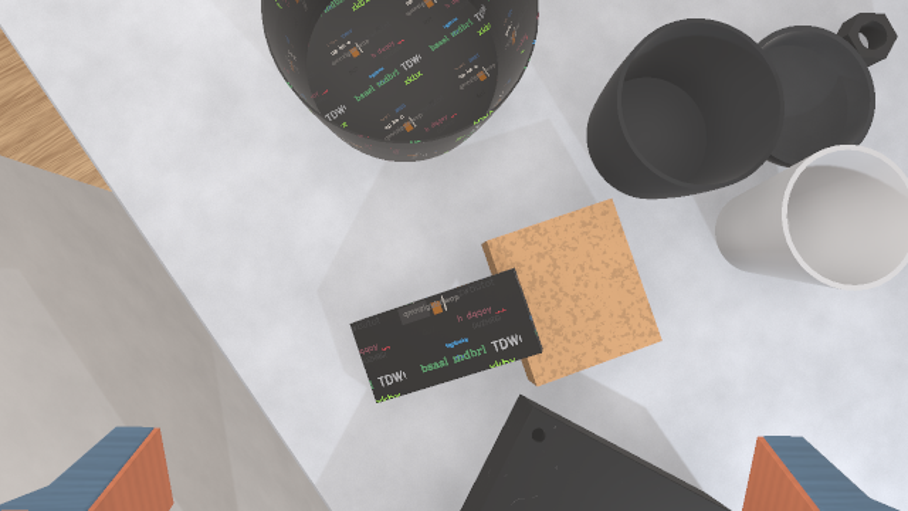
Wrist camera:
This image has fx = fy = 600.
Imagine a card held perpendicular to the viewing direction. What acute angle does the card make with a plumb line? 85 degrees
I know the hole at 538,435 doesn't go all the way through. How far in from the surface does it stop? 0.7 centimetres
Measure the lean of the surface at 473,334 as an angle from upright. 73 degrees
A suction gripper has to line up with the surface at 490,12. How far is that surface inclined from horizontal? 83 degrees
